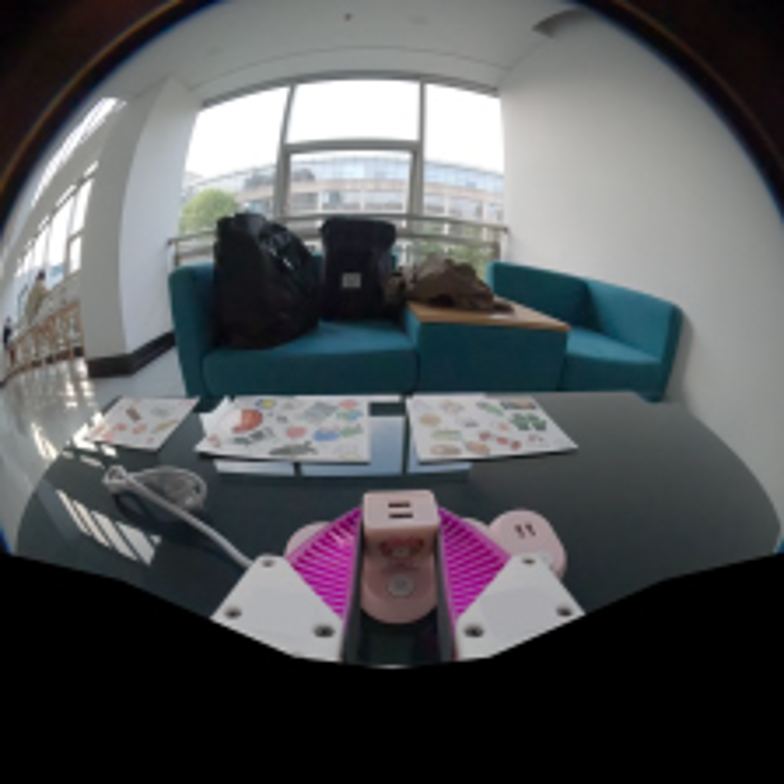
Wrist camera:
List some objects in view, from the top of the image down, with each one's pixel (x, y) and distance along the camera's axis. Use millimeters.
1. black bag: [358, 264]; 1087 mm
2. black bag: [264, 278]; 719 mm
3. brown jacket: [446, 281]; 814 mm
4. teal sofa: [621, 337]; 1152 mm
5. teal sofa: [369, 355]; 765 mm
6. sticker sheet: [442, 428]; 379 mm
7. sticker sheet: [306, 428]; 370 mm
8. white cable: [180, 488]; 210 mm

